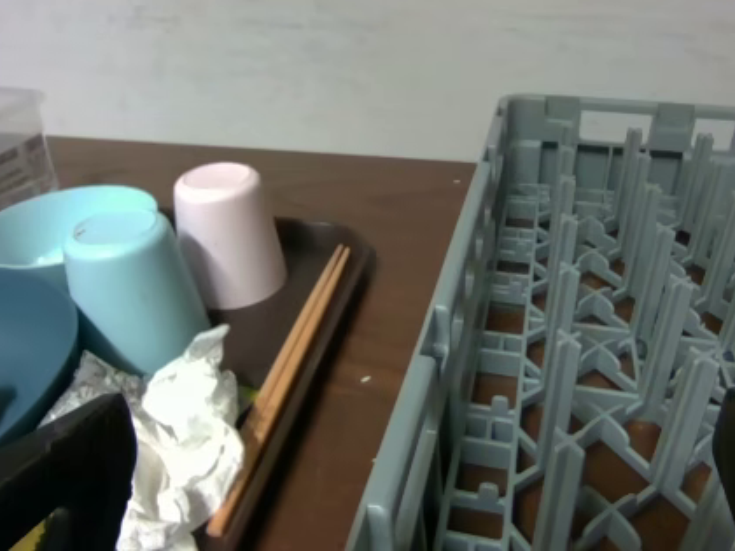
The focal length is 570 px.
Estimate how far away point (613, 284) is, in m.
0.41
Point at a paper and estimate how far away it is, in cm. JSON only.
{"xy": [184, 403], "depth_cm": 27.5}
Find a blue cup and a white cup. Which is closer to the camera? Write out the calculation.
Blue cup: at (135, 294), depth ≈ 30.7 cm
White cup: at (224, 217), depth ≈ 35.7 cm
Compare the depths: 30.7 < 35.7
Closer to the camera: blue cup
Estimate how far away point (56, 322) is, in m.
0.32
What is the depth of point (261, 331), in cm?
36.8
